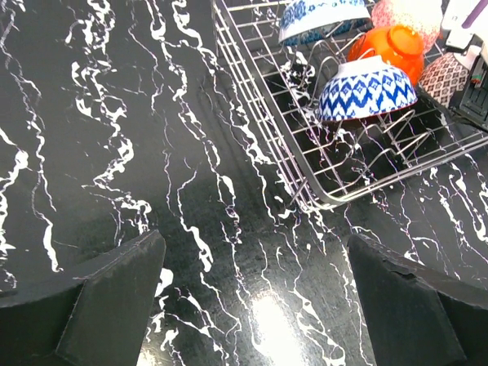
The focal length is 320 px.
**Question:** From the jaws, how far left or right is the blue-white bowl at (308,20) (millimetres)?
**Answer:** From here, 53 millimetres right.

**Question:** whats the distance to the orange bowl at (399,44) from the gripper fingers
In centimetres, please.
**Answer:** The orange bowl at (399,44) is 38.9 centimetres away.

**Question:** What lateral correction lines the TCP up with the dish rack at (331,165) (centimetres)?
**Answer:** Something like 9.5 centimetres right.

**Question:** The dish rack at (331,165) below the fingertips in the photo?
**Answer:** No.

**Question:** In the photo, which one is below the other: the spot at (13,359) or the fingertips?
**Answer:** In the photo, the spot at (13,359) is below the fingertips.

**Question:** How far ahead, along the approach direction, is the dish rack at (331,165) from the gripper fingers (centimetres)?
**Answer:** Around 23.1 centimetres to go.

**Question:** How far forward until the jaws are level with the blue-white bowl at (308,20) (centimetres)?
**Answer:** About 30.6 centimetres along the axis.

